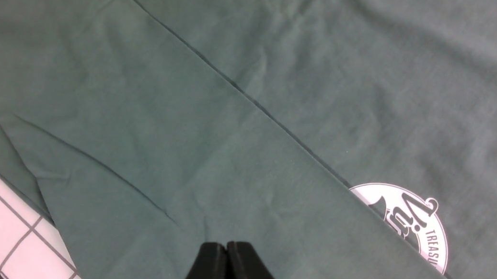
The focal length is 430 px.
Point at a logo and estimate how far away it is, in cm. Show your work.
Position in the image: (408, 211)
Endpoints: (396, 231), (428, 197)
Size in pixels = sqrt((428 - 396)^2 + (231 - 197)^2) = 47 px
Real size ≈ 3.1 cm
Depth = focal length * real size / size in pixels = 430 * 3.1 / 47 = 28.4 cm
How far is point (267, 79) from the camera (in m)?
0.326
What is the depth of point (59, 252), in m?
0.332
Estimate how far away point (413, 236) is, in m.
0.288
